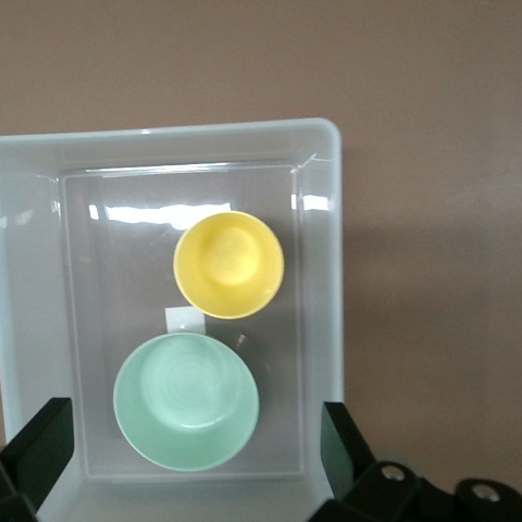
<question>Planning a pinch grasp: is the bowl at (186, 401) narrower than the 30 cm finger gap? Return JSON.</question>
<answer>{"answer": true}</answer>
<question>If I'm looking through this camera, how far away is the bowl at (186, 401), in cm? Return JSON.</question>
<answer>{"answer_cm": 39.7}</answer>
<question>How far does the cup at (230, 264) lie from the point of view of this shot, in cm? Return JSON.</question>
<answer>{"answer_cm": 37.9}</answer>
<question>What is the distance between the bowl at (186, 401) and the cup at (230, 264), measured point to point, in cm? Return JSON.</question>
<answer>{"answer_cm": 13.6}</answer>
